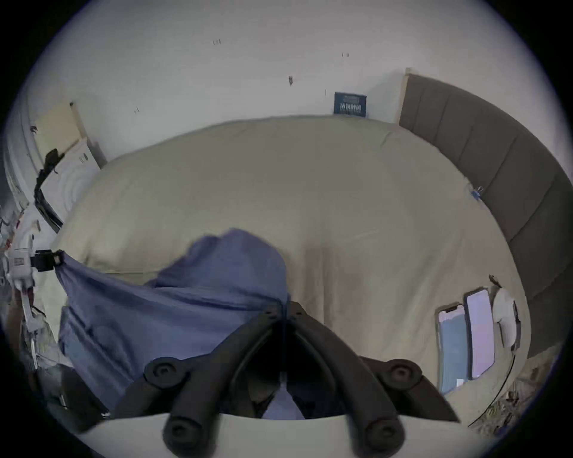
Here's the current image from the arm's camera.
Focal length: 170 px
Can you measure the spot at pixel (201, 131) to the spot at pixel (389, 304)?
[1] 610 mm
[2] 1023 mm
[2] 1023 mm
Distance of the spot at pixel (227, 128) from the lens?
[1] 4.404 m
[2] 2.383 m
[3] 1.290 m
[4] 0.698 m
[4] 0.698 m
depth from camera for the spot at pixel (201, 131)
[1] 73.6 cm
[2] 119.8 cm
[1] 73.6 cm
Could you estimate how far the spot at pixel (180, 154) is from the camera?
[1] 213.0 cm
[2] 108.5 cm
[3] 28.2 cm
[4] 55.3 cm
[4] 55.3 cm
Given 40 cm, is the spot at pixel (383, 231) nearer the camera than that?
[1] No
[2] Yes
[2] Yes
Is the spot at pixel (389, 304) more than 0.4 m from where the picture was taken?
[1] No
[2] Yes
[1] No
